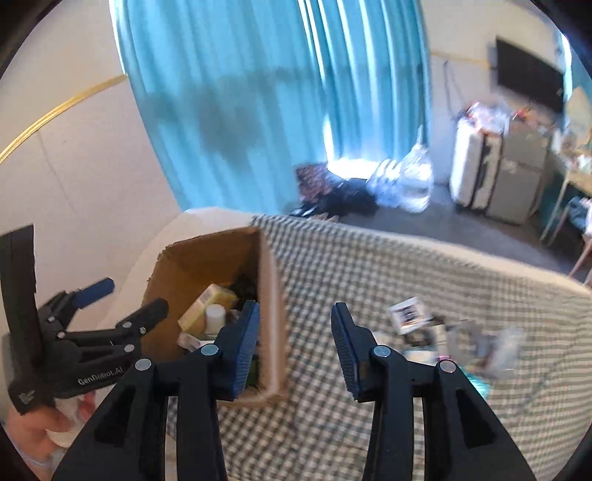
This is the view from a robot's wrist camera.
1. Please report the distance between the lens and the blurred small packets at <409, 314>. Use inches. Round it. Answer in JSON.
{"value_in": 14}
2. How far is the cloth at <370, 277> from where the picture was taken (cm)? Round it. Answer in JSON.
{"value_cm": 43}
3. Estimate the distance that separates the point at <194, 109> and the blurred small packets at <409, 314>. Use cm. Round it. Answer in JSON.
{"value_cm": 97}
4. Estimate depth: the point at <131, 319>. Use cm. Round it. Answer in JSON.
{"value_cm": 13}
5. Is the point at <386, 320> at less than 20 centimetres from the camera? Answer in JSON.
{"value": false}
